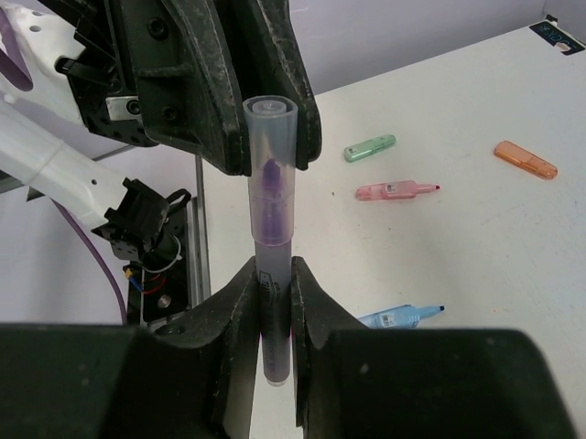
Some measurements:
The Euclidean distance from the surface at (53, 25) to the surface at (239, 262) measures thirty-five centimetres.
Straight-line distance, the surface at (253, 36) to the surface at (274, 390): thirty-nine centimetres.
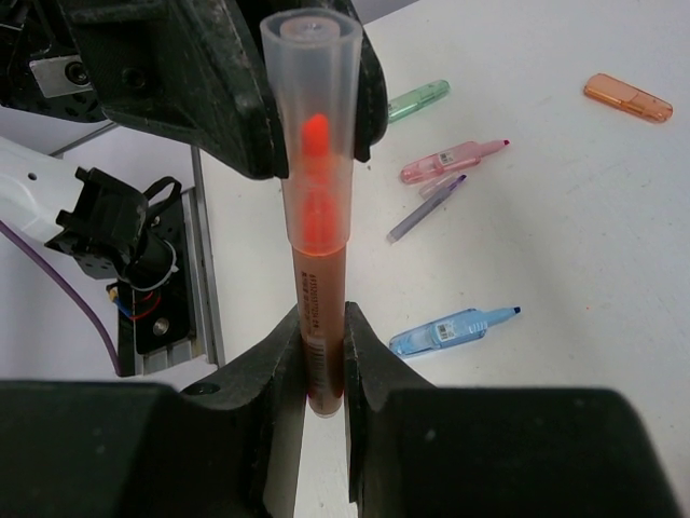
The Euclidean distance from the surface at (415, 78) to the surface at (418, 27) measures ten centimetres.
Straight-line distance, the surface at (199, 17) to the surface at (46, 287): sixty-two centimetres.
